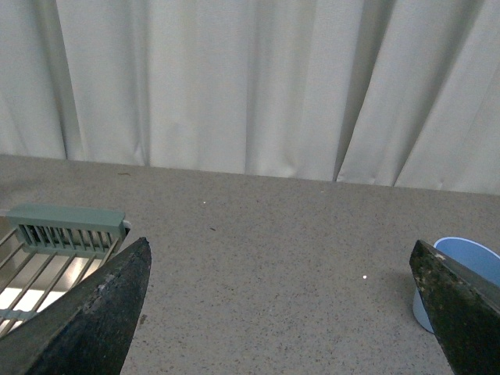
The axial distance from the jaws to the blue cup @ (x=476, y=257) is 19.9 cm.
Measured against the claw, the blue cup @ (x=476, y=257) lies right.
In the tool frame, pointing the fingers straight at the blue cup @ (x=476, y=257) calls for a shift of 25.9 cm to the right and 17.8 cm down.
